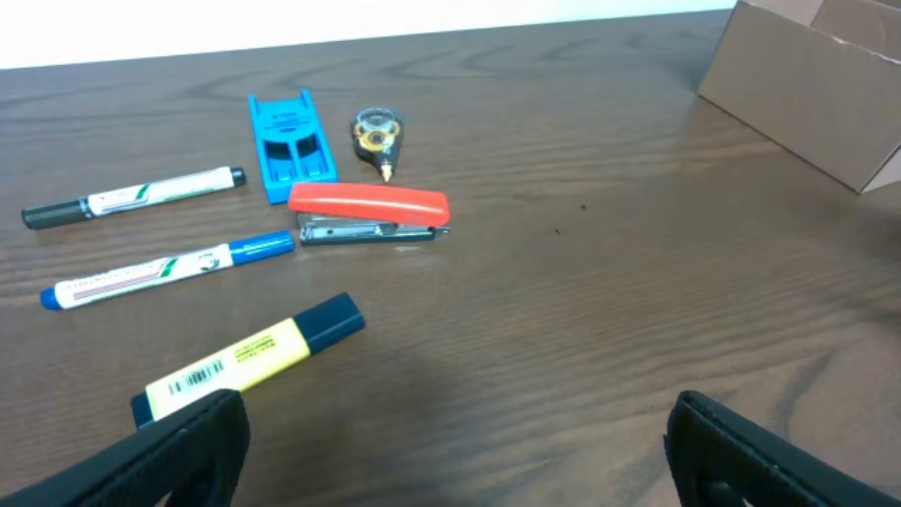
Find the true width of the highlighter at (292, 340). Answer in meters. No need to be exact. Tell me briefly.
0.02 metres
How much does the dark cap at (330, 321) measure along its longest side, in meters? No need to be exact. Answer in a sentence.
That's around 0.03 metres.
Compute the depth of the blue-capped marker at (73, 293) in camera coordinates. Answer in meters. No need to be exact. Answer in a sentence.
The camera is 0.26 metres from the blue-capped marker at (73, 293).
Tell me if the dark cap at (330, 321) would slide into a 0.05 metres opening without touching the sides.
Yes
